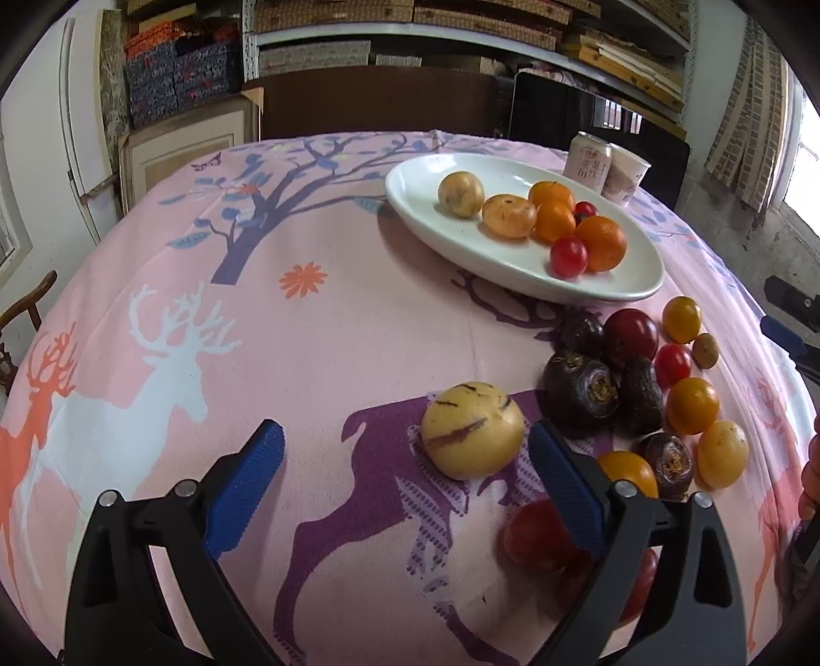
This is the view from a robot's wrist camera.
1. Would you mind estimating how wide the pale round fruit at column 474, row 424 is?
4.0 centimetres
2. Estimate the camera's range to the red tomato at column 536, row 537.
8.6 centimetres
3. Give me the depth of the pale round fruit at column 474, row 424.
10.8 centimetres
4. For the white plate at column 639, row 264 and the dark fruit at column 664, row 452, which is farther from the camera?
The white plate
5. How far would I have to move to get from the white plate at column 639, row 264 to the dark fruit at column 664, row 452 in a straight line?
18.3 centimetres
